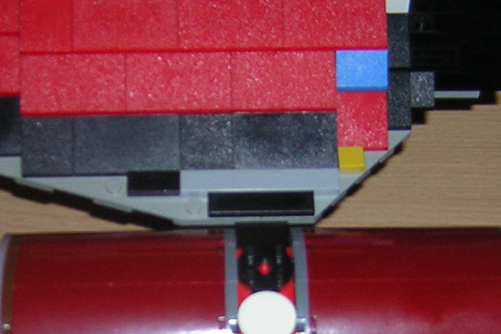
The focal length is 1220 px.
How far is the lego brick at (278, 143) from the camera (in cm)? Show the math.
Edges: (233, 142), (336, 139)
Real size ≈ 3.2 cm
Size in pixels = sqrt((336 - 233)^2 + (142 - 139)^2) = 103 px
Depth = focal length * real size / size in pixels = 1220 * 3.2 / 103 = 37.9 cm
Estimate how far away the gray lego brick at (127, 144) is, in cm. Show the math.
Edges: (73, 145), (179, 143)
Real size ≈ 3.2 cm
Size in pixels = sqrt((179 - 73)^2 + (145 - 143)^2) = 106 px
Depth = focal length * real size / size in pixels = 1220 * 3.2 / 106 = 36.8 cm
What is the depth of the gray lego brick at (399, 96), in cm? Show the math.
Edges: (398, 70), (400, 129)
Real size ≈ 1.9 cm
Size in pixels = sqrt((400 - 398)^2 + (129 - 70)^2) = 59 px
Depth = focal length * real size / size in pixels = 1220 * 1.9 / 59 = 39.3 cm
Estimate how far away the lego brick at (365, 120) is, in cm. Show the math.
Edges: (364, 91), (364, 150)
Real size ≈ 1.8 cm
Size in pixels = 150 - 91 = 59 px
Depth = focal length * real size / size in pixels = 1220 * 1.8 / 59 = 37.2 cm
